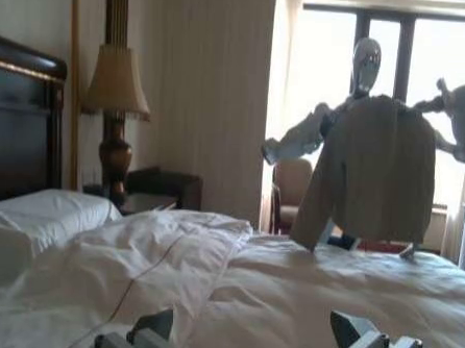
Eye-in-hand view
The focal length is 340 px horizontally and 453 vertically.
narrower than 0.38 meters, the cloth at pixel [373, 177]? (Y/N)

N.

How much distance separates the camera from the lamp?

2.07 meters.

At what distance from the camera does the cloth at pixel [373, 177] appear?

1.46 meters.

